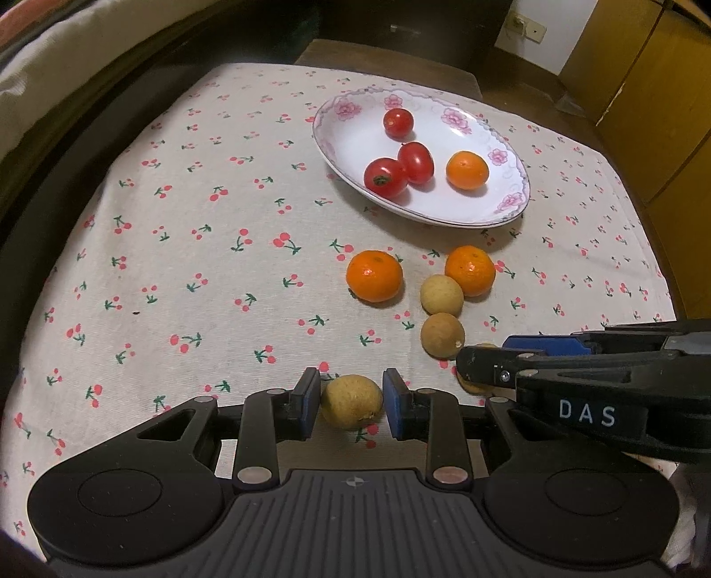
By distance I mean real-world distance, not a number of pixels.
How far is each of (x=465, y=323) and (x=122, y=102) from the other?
337 mm

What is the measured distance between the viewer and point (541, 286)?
23.4cm

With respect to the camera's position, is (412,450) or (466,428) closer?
(466,428)

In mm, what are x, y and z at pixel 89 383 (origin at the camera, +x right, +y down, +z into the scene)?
(-155, 48, 145)

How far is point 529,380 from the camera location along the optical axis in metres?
0.097

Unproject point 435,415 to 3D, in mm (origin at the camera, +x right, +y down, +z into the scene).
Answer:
(23, 33, 90)

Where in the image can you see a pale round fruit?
[441, 295]

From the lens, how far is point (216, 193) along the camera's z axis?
221 millimetres

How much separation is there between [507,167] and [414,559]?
11.93 inches

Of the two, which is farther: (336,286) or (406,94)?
(406,94)

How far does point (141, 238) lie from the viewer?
193mm

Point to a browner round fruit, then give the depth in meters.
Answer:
(443, 335), 0.180 meters

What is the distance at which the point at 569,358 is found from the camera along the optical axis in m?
0.105

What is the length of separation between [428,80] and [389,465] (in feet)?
1.561

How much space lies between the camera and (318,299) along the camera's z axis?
19.9 centimetres

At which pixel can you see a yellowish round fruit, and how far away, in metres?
[350, 407], 0.146 metres

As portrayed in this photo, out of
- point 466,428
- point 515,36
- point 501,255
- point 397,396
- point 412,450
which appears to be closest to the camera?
point 466,428

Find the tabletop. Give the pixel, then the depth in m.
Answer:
[177,266], 0.190 m

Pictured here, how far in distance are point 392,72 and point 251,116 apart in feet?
0.795

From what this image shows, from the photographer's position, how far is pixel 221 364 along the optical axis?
0.560 ft

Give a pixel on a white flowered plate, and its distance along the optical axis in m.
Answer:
(510, 208), 0.226 m

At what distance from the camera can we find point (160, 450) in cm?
6.2
